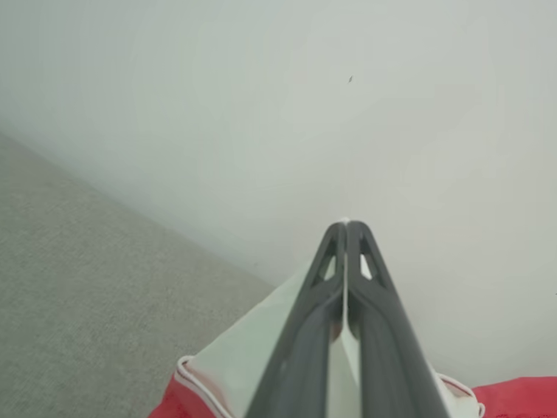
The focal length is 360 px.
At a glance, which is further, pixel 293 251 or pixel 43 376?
pixel 293 251

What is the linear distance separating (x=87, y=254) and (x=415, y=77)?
449 millimetres

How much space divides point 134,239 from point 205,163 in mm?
169

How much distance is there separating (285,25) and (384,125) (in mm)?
189

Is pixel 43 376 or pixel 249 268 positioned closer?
pixel 43 376

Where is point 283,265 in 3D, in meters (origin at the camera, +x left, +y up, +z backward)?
(-0.010, -0.094, -0.595)

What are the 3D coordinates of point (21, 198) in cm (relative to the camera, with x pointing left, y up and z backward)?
(23.1, 0.9, -36.0)

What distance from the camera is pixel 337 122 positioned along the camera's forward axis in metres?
0.513

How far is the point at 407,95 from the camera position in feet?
1.625

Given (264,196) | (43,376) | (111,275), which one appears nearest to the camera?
(43,376)

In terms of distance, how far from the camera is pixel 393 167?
0.534m

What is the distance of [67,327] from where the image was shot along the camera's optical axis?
0.270 m

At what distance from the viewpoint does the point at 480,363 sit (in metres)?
0.676

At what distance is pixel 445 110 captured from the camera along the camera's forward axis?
0.501m

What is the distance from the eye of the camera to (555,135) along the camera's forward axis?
0.505 metres

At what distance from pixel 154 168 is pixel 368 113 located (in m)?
0.313

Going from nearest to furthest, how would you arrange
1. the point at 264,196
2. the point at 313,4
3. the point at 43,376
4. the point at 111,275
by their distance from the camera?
the point at 43,376 → the point at 111,275 → the point at 313,4 → the point at 264,196

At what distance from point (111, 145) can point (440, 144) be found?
1.541 feet

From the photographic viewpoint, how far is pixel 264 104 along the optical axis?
0.506m

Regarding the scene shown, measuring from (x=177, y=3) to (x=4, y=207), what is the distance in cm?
30.1

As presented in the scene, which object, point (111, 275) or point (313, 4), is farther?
point (313, 4)

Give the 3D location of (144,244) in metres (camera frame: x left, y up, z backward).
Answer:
(0.141, -0.038, -0.410)

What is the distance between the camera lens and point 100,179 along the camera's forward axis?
54.5 cm
